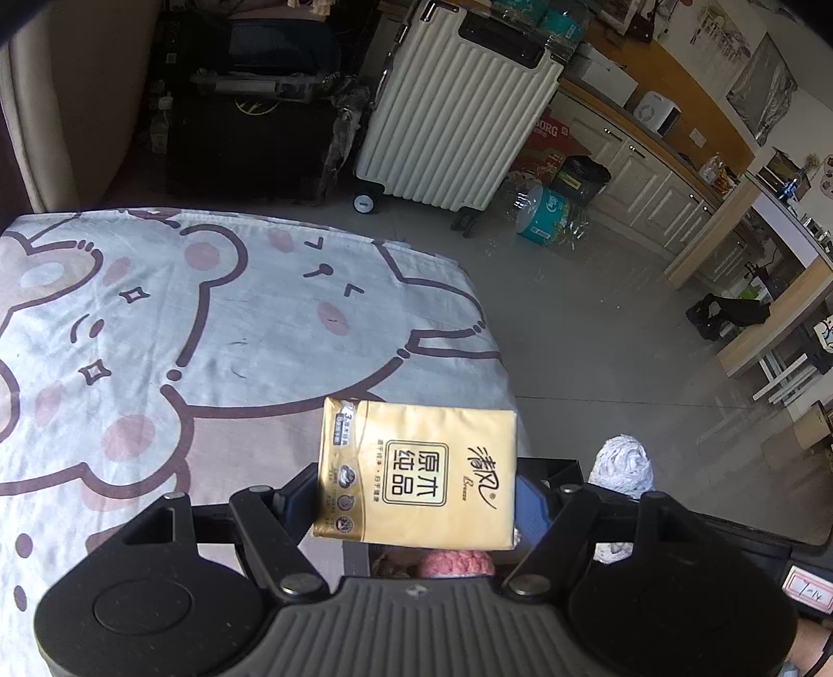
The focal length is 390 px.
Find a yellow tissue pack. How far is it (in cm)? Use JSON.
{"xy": [412, 476], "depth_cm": 13.0}
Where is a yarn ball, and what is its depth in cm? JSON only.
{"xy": [441, 563], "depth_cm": 25.0}
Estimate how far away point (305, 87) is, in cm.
61.1
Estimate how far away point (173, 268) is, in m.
0.36
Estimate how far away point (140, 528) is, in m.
0.07
